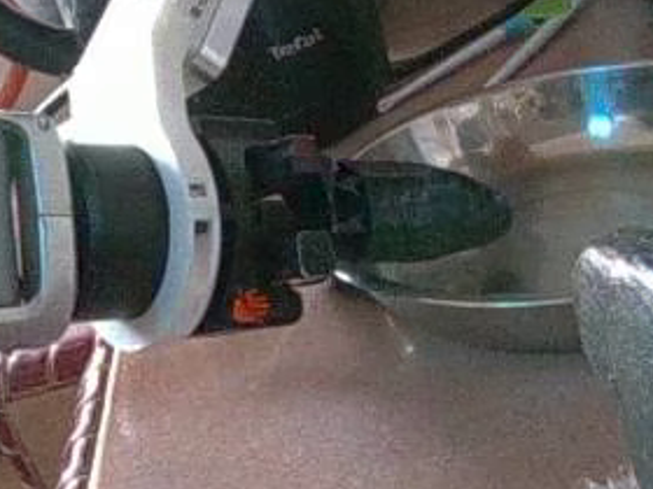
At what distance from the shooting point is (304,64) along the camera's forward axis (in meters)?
0.424

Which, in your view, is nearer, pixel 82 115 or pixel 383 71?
pixel 82 115

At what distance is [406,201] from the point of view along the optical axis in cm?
27.2

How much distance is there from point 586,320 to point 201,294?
14.3 cm

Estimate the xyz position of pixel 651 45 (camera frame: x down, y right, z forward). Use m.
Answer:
(-0.094, 0.151, 0.449)

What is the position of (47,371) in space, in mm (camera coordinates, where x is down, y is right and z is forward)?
(48, -106, 348)

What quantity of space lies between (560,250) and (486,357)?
53 millimetres

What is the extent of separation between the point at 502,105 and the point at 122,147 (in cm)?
16.4

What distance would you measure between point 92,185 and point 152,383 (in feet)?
0.366

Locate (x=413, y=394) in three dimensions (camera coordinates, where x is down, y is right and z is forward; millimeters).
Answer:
(42, 24, 267)

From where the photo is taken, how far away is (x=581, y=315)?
0.103 meters

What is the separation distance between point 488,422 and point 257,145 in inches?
3.74

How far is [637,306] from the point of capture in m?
0.090

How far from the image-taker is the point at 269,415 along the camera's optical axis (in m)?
0.278

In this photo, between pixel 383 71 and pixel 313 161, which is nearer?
pixel 313 161

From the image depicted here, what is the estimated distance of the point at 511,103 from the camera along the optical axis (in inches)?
13.65

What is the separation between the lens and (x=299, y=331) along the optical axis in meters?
0.315

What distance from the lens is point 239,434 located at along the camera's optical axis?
27.4cm

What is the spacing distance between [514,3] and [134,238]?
38.3 cm

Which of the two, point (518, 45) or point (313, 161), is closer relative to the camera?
point (313, 161)

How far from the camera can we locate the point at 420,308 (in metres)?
0.261
